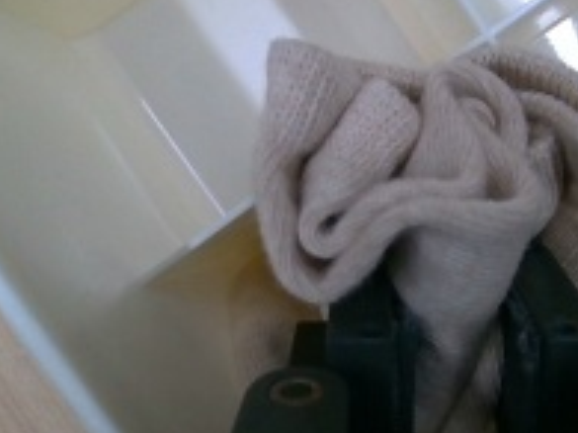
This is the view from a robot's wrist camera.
The camera is separated from the spot at pixel (437,283) by 84 millimetres.
The estimated depth of the spot at pixel (179,170) from the camera is 151 millimetres.
The spot at pixel (437,283) and the spot at pixel (493,179) are 16 millimetres apart.
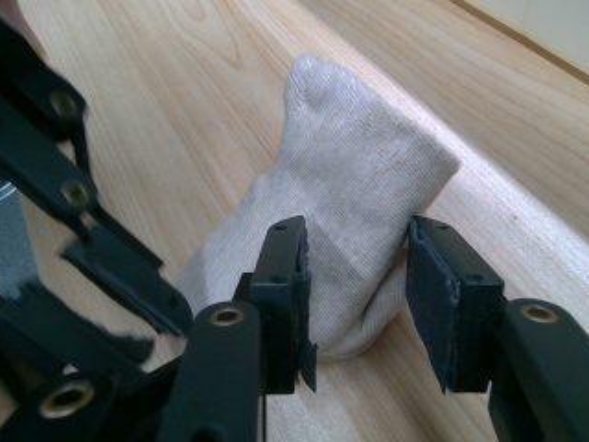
The camera is separated from the spot at pixel (197,196) by 167 millimetres.
The estimated depth of the spot at pixel (142,262) from the camera is 108 millimetres.
The spot at pixel (197,196) and the spot at pixel (242,188) are 20 millimetres apart.
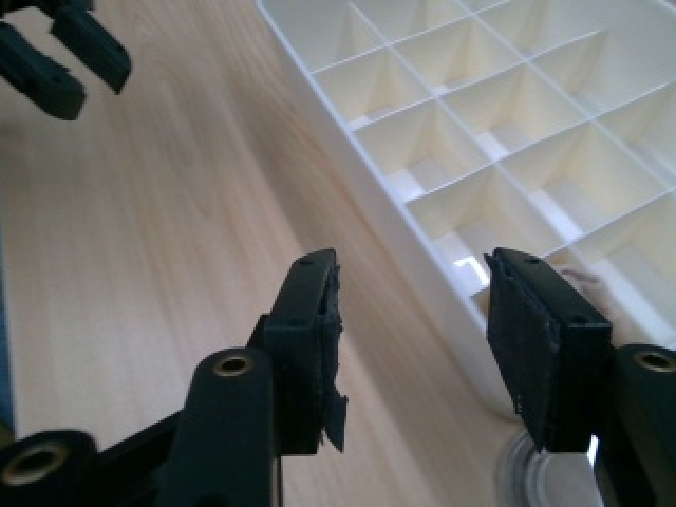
The camera is separated from the spot at pixel (474,24) by 296 millimetres.
The estimated depth of the spot at pixel (516,290) from the camera is 84 millimetres.
The spot at pixel (417,246) and the spot at pixel (339,167) are 118 millimetres apart.
